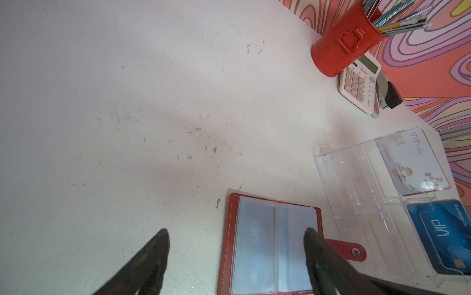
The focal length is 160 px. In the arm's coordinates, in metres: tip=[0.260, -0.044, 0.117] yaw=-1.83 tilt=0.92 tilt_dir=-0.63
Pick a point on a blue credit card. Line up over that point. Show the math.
Blue credit card: pixel (432, 213)
Where the gripper would land: (194, 227)
Error right in the picture ≈ 0.322 m
Error up in the picture ≈ 0.011 m
Picture right, in the arm's axes = (cos(yaw), sin(yaw)) = (cos(-1.83), sin(-1.83)) = (-0.256, -0.967)
Picture up, in the arm's axes = (-sin(yaw), cos(yaw)) = (0.967, -0.256)
Move = error right × picture right + error up × picture up = 0.322 × (-0.256, -0.967) + 0.011 × (0.967, -0.256) = (-0.072, -0.314) m
Goal = tip + move = (0.260, -0.044) + (-0.072, -0.314) = (0.188, -0.358) m
Length of the move = √((-0.072)² + (-0.314)²) = 0.322 m
Lined up before moving (within 0.02 m)? 0.322 ≥ 0.02, so no
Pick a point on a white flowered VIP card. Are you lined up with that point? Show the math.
White flowered VIP card: pixel (417, 175)
Where the gripper would land: (194, 227)
Error right in the picture ≈ 0.314 m
Error up in the picture ≈ 0.061 m
Picture right, in the arm's axes = (cos(yaw), sin(yaw)) = (cos(-1.83), sin(-1.83)) = (-0.256, -0.967)
Picture up, in the arm's axes = (-sin(yaw), cos(yaw)) = (0.967, -0.256)
Move = error right × picture right + error up × picture up = 0.314 × (-0.256, -0.967) + 0.061 × (0.967, -0.256) = (-0.021, -0.319) m
Goal = tip + move = (0.260, -0.044) + (-0.021, -0.319) = (0.239, -0.363) m
Length of the move = √((-0.021)² + (-0.319)²) = 0.320 m
Lined up (within 0.02 m)? 0.320 ≥ 0.02, so no
